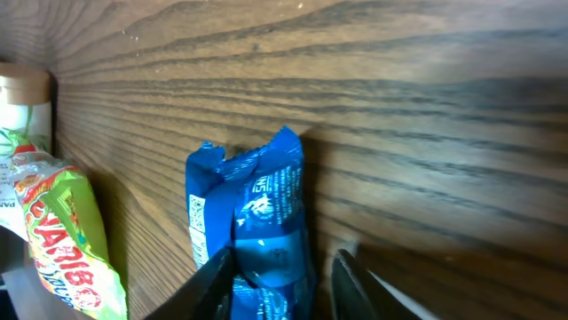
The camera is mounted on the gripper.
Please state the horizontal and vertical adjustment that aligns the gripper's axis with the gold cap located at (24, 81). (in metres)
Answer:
left 0.239 m, then up 0.027 m
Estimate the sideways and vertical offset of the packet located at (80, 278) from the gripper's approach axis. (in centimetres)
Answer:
left 16.0 cm, then down 10.9 cm
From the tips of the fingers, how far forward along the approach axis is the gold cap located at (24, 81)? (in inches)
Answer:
7.7 in
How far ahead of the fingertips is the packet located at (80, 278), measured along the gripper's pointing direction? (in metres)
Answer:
0.093 m
